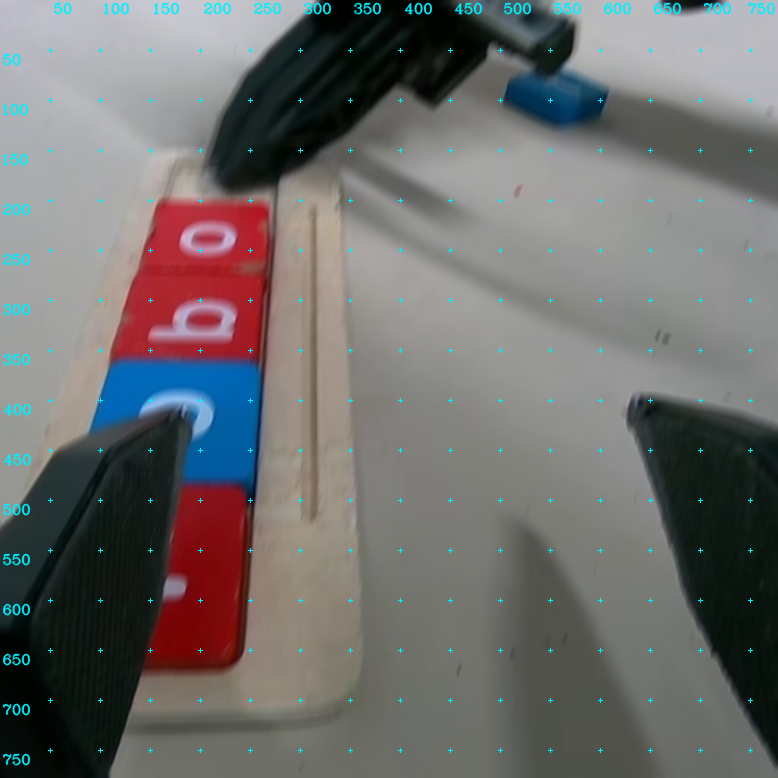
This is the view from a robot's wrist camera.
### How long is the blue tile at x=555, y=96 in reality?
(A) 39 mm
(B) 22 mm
(A)

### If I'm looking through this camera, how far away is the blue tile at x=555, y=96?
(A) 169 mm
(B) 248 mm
(B)

